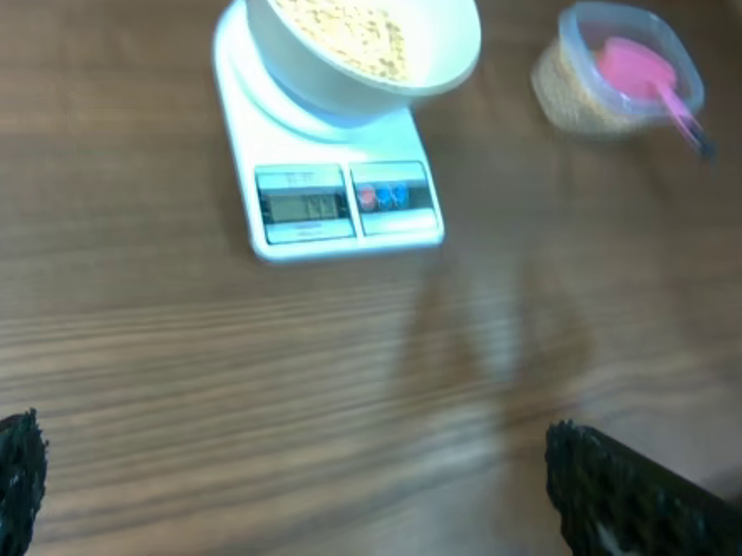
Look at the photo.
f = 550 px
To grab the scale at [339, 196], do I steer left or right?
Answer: right
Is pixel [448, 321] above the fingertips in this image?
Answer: yes
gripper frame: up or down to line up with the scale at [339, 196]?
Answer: down
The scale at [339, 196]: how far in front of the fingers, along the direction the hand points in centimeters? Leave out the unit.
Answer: 28.5
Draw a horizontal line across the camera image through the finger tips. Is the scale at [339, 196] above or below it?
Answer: above
